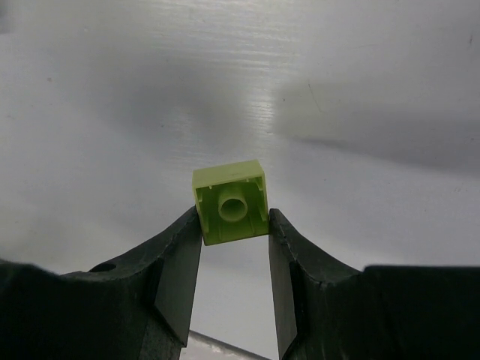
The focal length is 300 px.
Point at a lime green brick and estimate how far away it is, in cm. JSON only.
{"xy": [229, 191], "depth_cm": 13.1}
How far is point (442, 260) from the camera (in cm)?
19.8
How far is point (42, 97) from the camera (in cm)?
24.5
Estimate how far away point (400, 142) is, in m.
0.171
